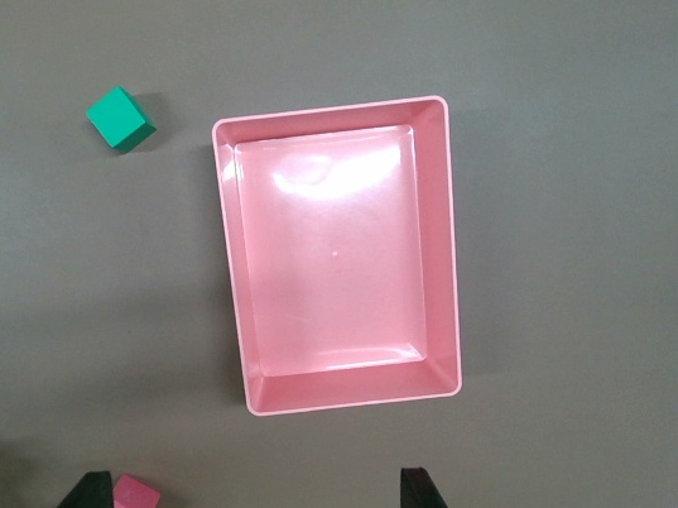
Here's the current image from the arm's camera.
Q1. Measure the width of the green cube from the image. Give it in mm.
A1. The span of the green cube from edge to edge is 51 mm.

Q2. How much distance lies between the pink tray located at (x=335, y=195) and the green cube located at (x=116, y=115), point to point, in mm?
A2. The pink tray located at (x=335, y=195) and the green cube located at (x=116, y=115) are 267 mm apart.

